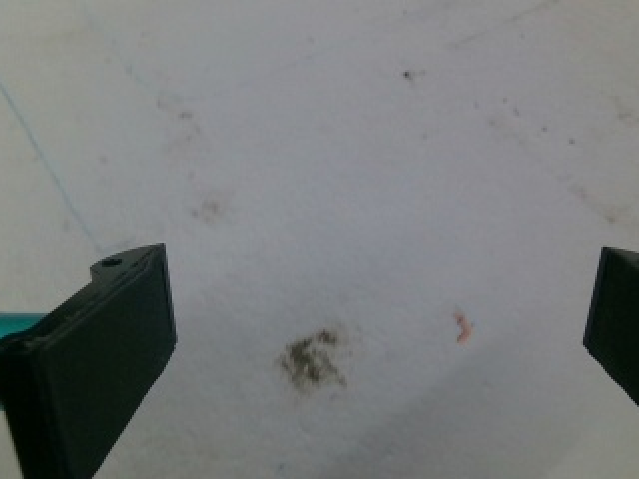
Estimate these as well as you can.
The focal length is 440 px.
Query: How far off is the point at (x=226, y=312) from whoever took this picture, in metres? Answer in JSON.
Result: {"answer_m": 0.155}
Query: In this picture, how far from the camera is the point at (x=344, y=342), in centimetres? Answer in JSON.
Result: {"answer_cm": 15.1}
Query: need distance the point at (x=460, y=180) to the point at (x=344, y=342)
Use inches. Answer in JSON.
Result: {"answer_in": 3.6}
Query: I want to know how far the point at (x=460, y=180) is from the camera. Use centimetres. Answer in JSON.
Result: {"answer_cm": 19.1}
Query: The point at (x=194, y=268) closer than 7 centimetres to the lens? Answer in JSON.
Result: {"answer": false}
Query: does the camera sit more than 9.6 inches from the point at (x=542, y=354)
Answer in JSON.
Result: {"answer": false}
